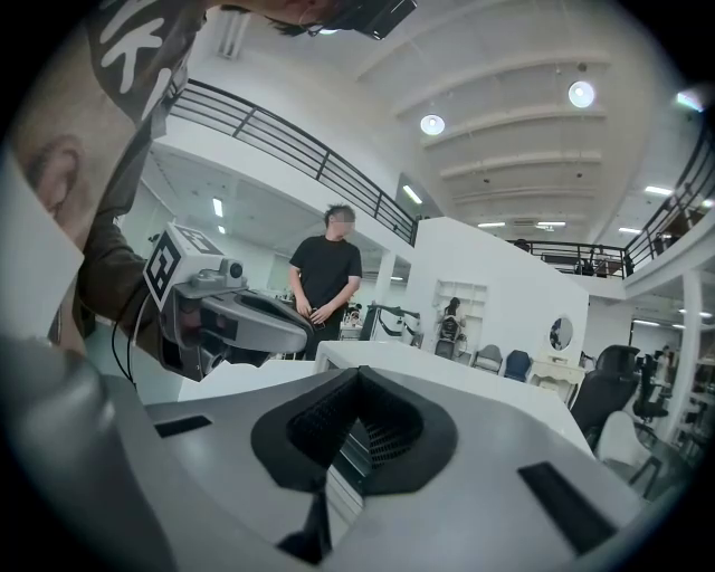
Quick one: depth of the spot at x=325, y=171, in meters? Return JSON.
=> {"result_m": 2.586}
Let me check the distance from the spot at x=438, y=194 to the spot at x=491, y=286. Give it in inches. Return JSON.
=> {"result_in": 128.9}
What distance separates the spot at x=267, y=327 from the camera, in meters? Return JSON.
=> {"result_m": 0.128}
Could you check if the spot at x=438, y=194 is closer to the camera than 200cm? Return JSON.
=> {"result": false}
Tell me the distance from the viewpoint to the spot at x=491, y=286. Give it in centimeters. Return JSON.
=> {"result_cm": 268.1}
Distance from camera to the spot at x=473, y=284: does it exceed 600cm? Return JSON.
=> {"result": false}
